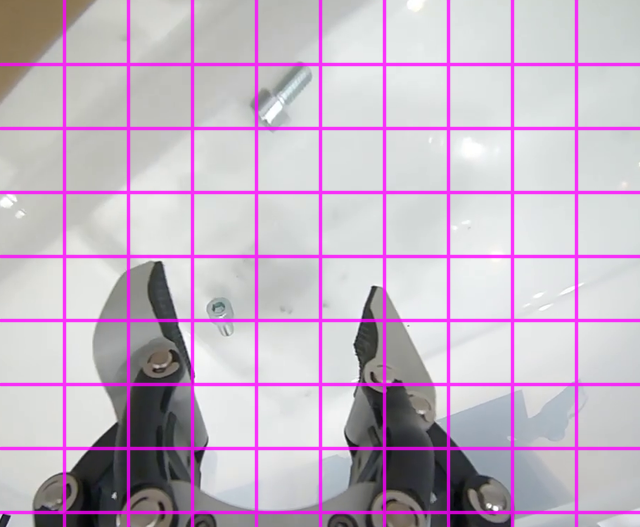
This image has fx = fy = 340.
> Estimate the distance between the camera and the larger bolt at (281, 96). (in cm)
12.3
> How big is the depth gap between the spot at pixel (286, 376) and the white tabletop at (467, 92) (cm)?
6.8
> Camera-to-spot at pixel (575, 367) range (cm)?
23.4
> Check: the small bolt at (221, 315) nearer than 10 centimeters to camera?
No
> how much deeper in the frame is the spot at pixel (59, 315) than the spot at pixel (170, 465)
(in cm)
8.6
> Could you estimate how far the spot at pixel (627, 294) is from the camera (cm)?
20.3
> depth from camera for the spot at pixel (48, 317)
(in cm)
15.2
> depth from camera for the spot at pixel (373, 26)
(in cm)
11.7
